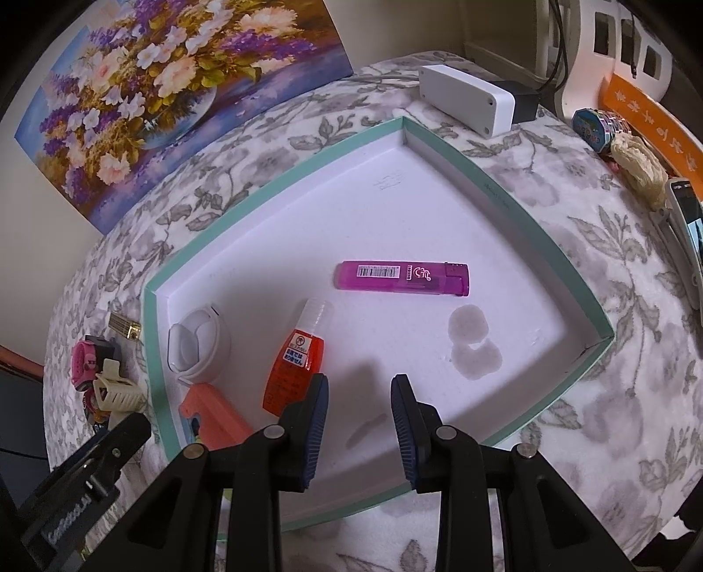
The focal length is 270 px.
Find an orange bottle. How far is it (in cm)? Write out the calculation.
Pixel: (298, 360)
Edges: (281, 347), (320, 368)
Size in pixels = sqrt((320 - 281)^2 + (368 - 347)^2) = 44 px
Real size: about 2.5 cm
Distance = focal length * real size / size in pixels = 270 * 2.5 / 44 = 15.3 cm
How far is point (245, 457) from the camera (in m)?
0.064
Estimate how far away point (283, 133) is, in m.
0.268
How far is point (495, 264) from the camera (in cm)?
15.5
